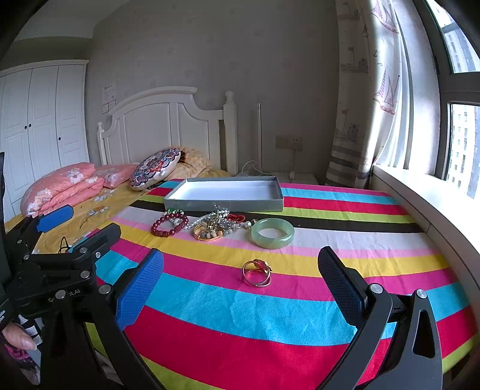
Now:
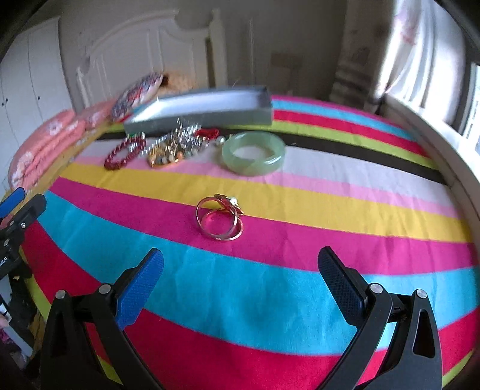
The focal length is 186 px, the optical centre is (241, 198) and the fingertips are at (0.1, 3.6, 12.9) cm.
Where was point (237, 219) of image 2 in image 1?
[269, 273]
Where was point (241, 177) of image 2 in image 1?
[266, 249]
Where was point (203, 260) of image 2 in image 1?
[248, 298]
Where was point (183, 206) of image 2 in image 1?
[229, 267]
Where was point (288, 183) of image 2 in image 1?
[297, 252]
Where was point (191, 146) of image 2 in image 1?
[228, 227]
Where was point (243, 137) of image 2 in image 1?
[265, 222]
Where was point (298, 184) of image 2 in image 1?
[303, 253]
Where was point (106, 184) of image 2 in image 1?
[159, 247]
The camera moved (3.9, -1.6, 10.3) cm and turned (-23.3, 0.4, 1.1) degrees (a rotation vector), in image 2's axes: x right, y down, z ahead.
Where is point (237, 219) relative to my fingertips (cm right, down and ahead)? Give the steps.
Match in image 1: (269, 273)
Lens distortion: too large to triangulate
Estimated depth ≈ 15.9 cm
Right of the camera = (x − centre x) × depth / focal length = (237 − 241) × 15.9 / 186 = -0.3 cm
Down from the camera = (y − centre y) × depth / focal length = (219 − 198) × 15.9 / 186 = 1.8 cm
Offset = (right, down, depth) − fingertips = (-0.3, 1.8, 15.9) − (0.1, 3.6, 12.9) = (-0.4, -1.8, 3.0) cm
Would the fingertips close on that exact spot? no
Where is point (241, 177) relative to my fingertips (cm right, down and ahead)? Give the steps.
Match in image 1: (266, 249)
Lens distortion: small
With the camera's turn undone = (266, 249) rotated by (23.3, -0.4, -1.1) degrees = (264, 171)
Parallax in x = 264 − 241 = 23 px
Pixels from centre = 264 − 241 = 23 px
Depth = (focal length × move right − pixels from centre × move ahead) / parallax = (186 × 3.9 − 23 × 10.3) / 23 = (725.4 − 236.9) / 23 = 488.5 / 23 = 21.2 cm
Right of the camera = (x − centre x) × depth / focal length = (241 − 241) × 21.2 / 186 = 0.0 cm
Down from the camera = (y − centre y) × depth / focal length = (177 − 198) × 21.2 / 186 = -2.4 cm
Offset = (right, down, depth) − fingertips = (0.0, -2.4, 21.2) − (0.1, 3.6, 12.9) = (-0.1, -6.0, 8.3) cm
Would the fingertips close on that exact spot? no
